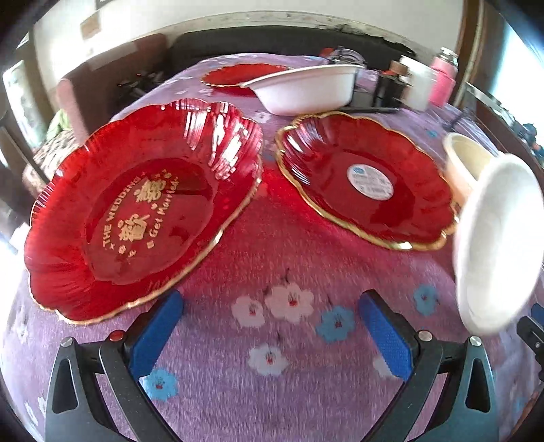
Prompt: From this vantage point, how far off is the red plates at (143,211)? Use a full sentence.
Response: The red plates at (143,211) appears at a camera distance of 6.2 inches.

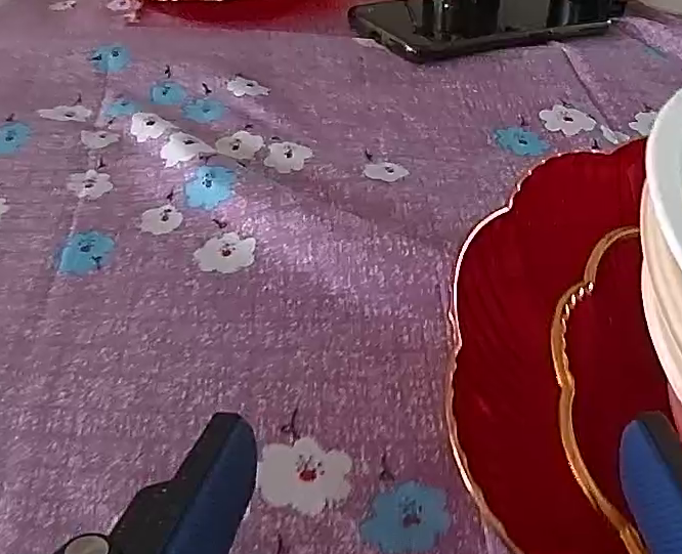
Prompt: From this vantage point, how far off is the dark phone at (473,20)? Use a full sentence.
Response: The dark phone at (473,20) appears at a camera distance of 14.9 inches.

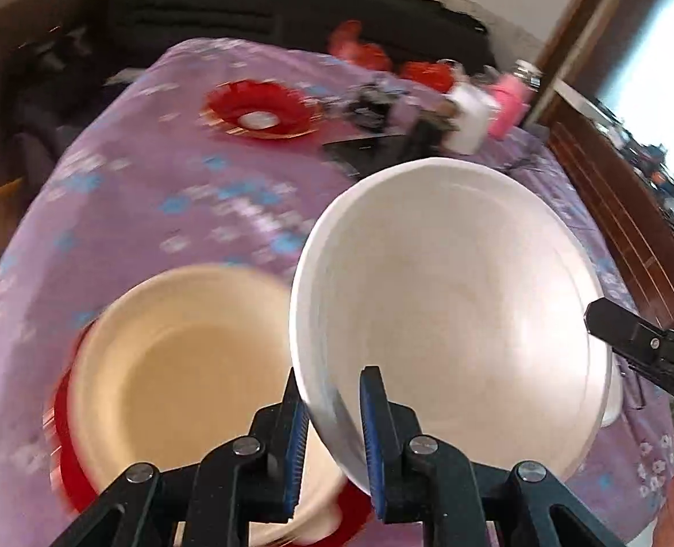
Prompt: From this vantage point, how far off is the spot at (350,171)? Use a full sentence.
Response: The spot at (350,171) appears at a camera distance of 18.1 inches.

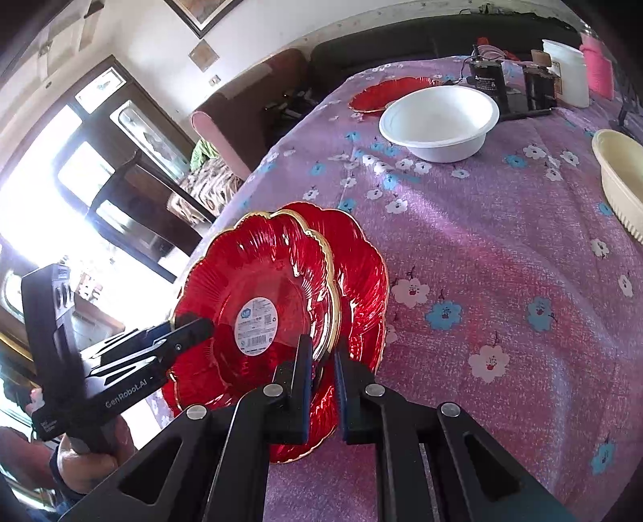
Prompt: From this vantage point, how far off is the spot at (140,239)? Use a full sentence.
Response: The spot at (140,239) appears at a camera distance of 98.1 inches.

